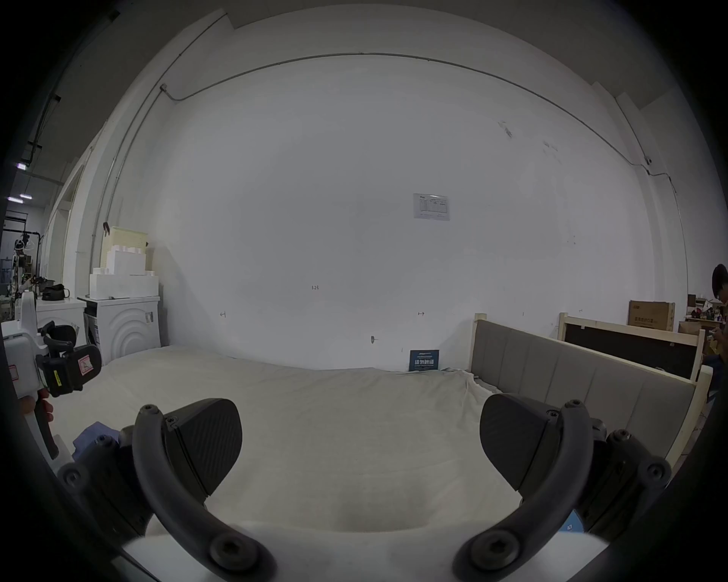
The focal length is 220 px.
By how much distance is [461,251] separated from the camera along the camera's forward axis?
1.198 m

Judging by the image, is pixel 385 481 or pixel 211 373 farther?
pixel 211 373

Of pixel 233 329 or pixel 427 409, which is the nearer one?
pixel 427 409

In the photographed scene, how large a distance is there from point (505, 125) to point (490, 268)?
126.4 cm

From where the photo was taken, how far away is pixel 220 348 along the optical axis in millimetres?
1223

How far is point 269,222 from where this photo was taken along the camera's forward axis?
47.71 inches

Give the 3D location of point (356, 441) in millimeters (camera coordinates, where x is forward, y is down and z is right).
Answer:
(546, 449, -25)

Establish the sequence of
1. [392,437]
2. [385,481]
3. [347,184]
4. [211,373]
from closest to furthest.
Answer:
[385,481]
[392,437]
[211,373]
[347,184]

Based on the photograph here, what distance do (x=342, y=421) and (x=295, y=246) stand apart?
3.168 ft

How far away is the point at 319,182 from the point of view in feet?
3.948

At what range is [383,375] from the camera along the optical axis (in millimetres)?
1090

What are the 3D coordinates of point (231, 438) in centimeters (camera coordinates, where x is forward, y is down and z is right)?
(6.7, 6.3, -5.7)

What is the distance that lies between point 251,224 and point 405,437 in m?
1.381

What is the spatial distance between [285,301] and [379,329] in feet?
1.887

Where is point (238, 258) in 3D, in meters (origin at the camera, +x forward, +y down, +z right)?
(1.218, -0.209, -0.807)

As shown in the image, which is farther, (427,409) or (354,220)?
(354,220)

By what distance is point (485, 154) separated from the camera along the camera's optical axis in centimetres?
117.2

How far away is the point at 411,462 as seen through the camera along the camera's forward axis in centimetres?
45.1

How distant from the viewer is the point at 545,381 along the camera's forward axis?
49.6 cm

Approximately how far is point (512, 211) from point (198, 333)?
2.354 m

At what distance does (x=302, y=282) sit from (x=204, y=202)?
3.376 feet

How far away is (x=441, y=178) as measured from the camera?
118.9cm

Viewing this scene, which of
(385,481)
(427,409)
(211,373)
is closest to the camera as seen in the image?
(385,481)
